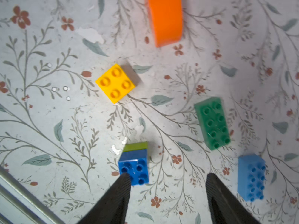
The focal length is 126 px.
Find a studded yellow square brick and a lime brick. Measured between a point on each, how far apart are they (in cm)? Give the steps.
Studded yellow square brick: pixel (115, 83), depth ≈ 14.6 cm
Lime brick: pixel (135, 146), depth ≈ 17.0 cm
Difference in the image plane ≈ 7.7 cm
Depth difference = 17.0 - 14.6 = 2.4 cm
Total distance = √(difference in the image plane² + depth difference²) = √(7.7² + 2.4²) = 8.1 cm
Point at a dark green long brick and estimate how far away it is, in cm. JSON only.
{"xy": [213, 123], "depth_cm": 16.6}
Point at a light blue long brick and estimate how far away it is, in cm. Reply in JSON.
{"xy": [250, 177], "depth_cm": 19.2}
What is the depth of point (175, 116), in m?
0.18
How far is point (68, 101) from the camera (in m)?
0.16
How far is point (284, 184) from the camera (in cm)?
23.4
